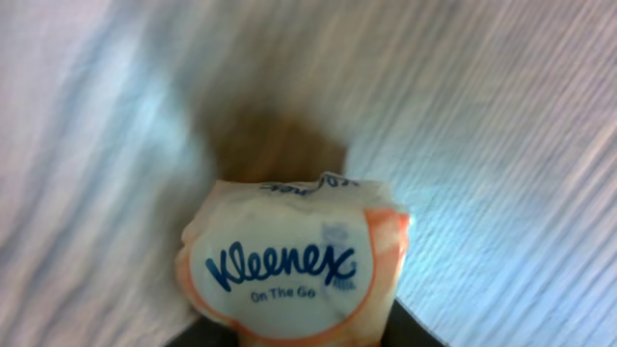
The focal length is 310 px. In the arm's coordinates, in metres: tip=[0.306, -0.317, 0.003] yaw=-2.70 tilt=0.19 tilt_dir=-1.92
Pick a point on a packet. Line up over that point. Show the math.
Packet: at (290, 260)
Where the gripper would land: (301, 268)
Offset right in the picture: about -0.006 m
Offset up in the picture: about 0.025 m
Picture right, in the arm's axes = (cos(yaw), sin(yaw)) = (cos(-2.70), sin(-2.70)) = (-0.904, -0.427)
Picture up, in the arm's axes = (-sin(yaw), cos(yaw)) = (0.427, -0.904)
Move = offset right * picture right + offset up * picture up = -0.006 * (-0.904, -0.427) + 0.025 * (0.427, -0.904) = (0.016, -0.020) m
Target = tip + move = (0.306, -0.317) + (0.016, -0.020) = (0.322, -0.337) m
Length of the move = sqrt(0.016^2 + (-0.020)^2) = 0.026 m
Lined up already (within 0.02 m)? 0.026 >= 0.02, so no
